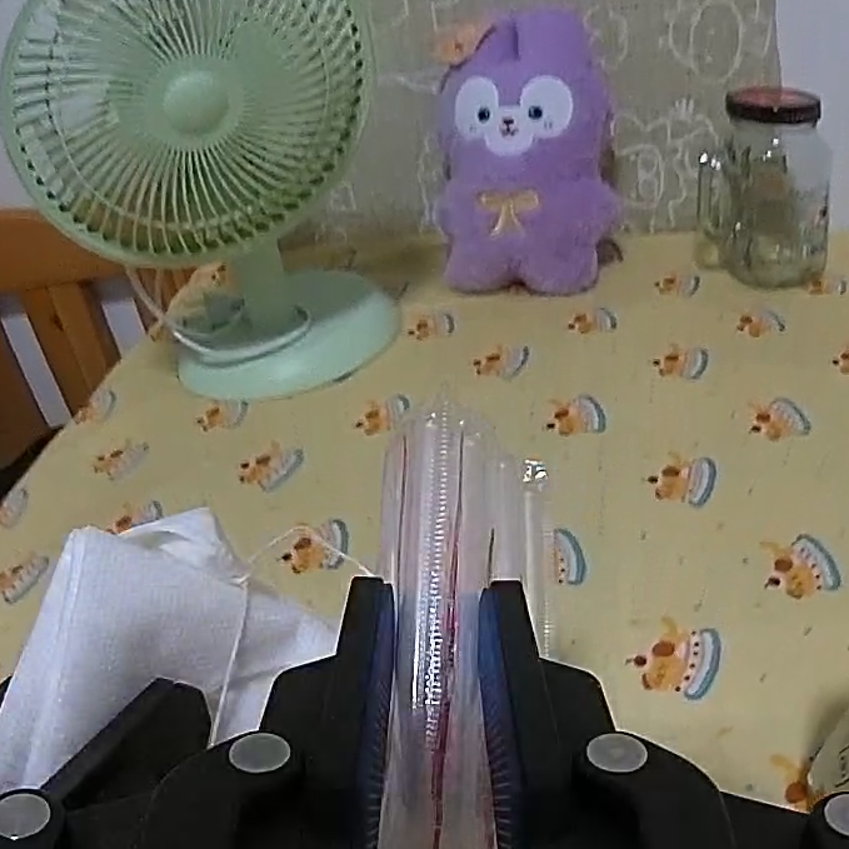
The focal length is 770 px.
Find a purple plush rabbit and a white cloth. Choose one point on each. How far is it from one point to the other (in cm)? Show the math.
Purple plush rabbit: pixel (530, 171), depth ≈ 54.4 cm
White cloth: pixel (153, 628), depth ≈ 12.3 cm
Offset in the image plane ≈ 24.5 cm
Depth offset = 54.4 - 12.3 = 42.1 cm
Distance = sqrt(offset in the image plane^2 + depth offset^2) = sqrt(24.5^2 + 42.1^2) = 48.7 cm
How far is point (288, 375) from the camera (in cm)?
52.6
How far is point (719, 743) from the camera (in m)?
0.258
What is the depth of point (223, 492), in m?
0.443
